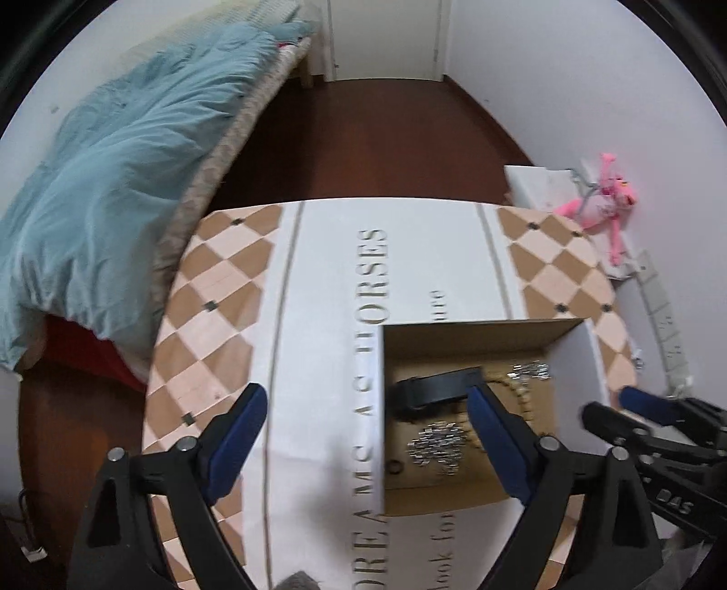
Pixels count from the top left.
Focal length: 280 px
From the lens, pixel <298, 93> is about 153.5 centimetres away.
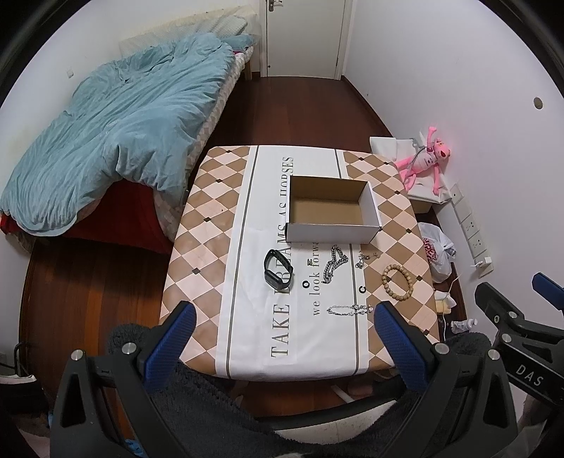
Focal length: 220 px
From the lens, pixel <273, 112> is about 151.3 centimetres away.
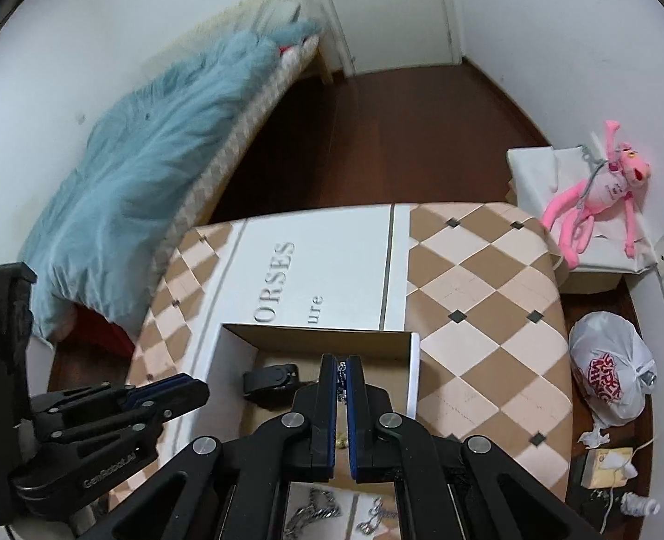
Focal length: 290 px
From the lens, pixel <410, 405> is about 16.8 centimetres away.
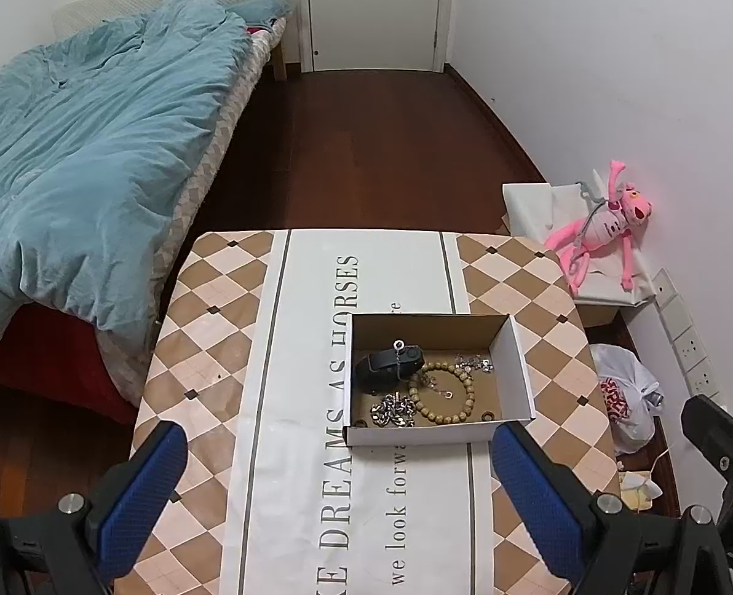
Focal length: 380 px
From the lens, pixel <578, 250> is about 90.4 centimetres away.
